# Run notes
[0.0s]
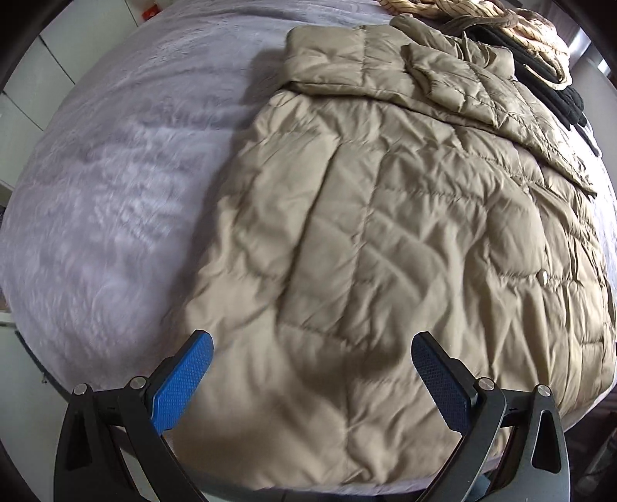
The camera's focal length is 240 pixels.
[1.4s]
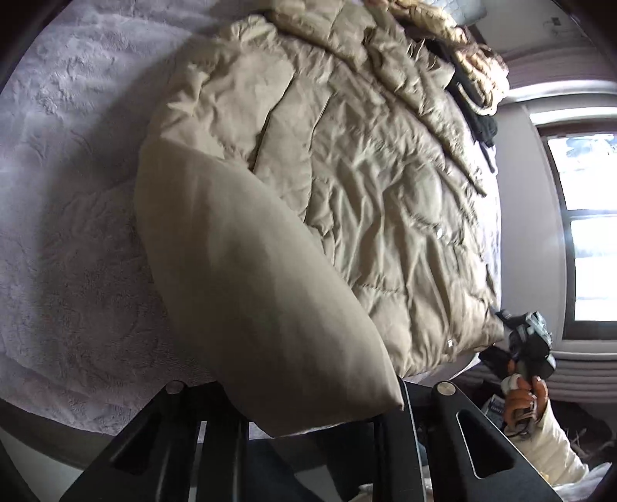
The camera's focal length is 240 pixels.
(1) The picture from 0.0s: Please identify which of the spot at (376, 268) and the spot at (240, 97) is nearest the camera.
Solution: the spot at (376, 268)
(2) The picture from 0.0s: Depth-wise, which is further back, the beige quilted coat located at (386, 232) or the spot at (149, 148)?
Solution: the spot at (149, 148)
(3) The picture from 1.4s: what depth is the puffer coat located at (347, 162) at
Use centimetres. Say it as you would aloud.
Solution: seventeen centimetres
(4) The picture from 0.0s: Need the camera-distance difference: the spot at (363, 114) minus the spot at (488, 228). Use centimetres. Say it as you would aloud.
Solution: four centimetres
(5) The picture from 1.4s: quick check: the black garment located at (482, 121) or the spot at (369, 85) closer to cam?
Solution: the spot at (369, 85)
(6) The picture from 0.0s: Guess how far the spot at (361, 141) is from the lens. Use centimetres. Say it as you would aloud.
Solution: eighteen centimetres
